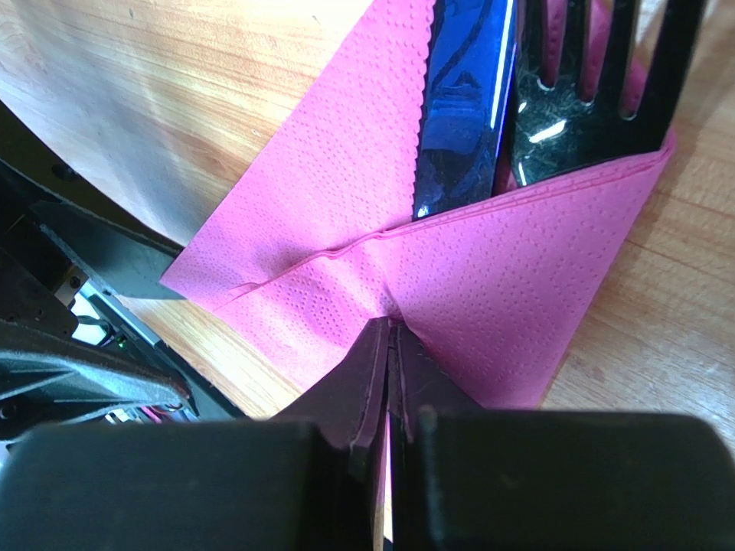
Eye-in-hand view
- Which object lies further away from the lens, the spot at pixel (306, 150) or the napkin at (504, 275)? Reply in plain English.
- Looks like the spot at pixel (306, 150).
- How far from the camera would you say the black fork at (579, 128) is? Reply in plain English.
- Looks like 7.3 cm.
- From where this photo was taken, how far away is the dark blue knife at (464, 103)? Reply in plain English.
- Its depth is about 8.6 cm.
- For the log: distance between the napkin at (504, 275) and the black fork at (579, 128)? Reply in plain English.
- Around 3.4 cm.
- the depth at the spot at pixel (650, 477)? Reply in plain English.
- 3.1 cm from the camera.
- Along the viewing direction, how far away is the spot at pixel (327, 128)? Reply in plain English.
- Around 11.3 cm.
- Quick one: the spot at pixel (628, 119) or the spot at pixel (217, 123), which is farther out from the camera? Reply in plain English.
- The spot at pixel (217, 123) lies farther out.
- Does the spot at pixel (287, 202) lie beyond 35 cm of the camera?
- no
